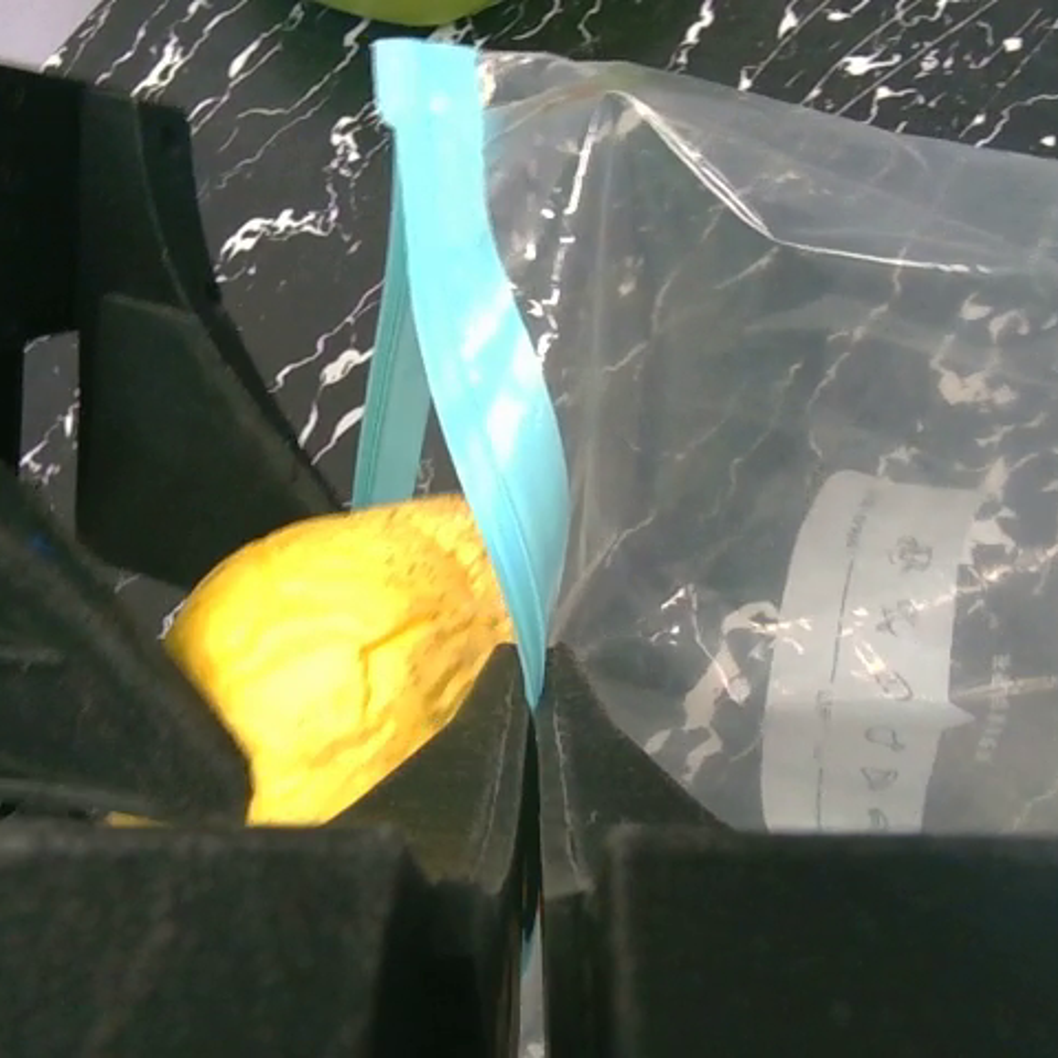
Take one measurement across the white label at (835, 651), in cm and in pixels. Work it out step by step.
Real size ≈ 5.6 cm
Edges: (772, 650), (951, 655)
Size in pixels = sqrt((951 - 772)^2 + (655 - 650)^2) = 179 px
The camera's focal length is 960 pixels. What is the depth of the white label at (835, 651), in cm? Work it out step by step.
Distance from the camera = focal length * real size / size in pixels = 960 * 5.6 / 179 = 30.0 cm
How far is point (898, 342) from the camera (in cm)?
33.8
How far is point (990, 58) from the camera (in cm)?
36.5
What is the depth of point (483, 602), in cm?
16.1
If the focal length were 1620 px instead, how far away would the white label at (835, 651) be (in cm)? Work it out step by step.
Distance from the camera = focal length * real size / size in pixels = 1620 * 5.6 / 179 = 50.7 cm
